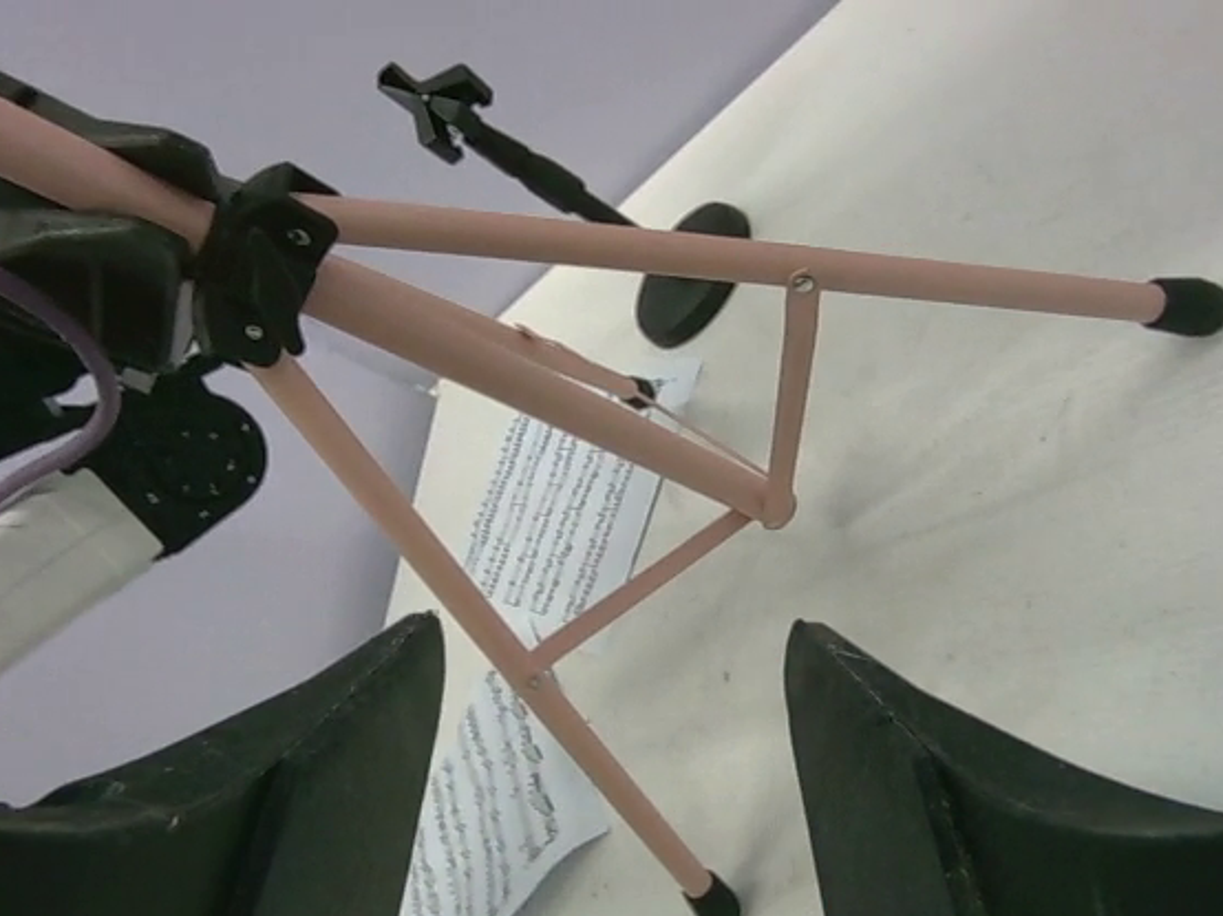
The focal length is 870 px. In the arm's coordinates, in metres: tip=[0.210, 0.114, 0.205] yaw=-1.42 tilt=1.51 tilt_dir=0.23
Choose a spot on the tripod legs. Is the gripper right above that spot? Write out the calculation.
Tripod legs: at (614, 791)
Where the gripper would land: (1186, 835)
Error right in the image ≈ -0.171 m
Error up in the image ≈ 0.040 m
Image right, in the arm's axes = (cos(yaw), sin(yaw)) = (cos(-1.42), sin(-1.42)) = (0.150, -0.989)
Image up, in the arm's axes = (-sin(yaw), cos(yaw)) = (0.989, 0.150)
Move = error right * image right + error up * image up = -0.171 * (0.150, -0.989) + 0.040 * (0.989, 0.150) = (0.014, 0.175) m
Goal = tip + move = (0.210, 0.114) + (0.014, 0.175) = (0.224, 0.289) m
Length of the move = sqrt(0.014^2 + 0.175^2) = 0.176 m
Lined up (within 0.02 m)? 0.176 >= 0.02, so no
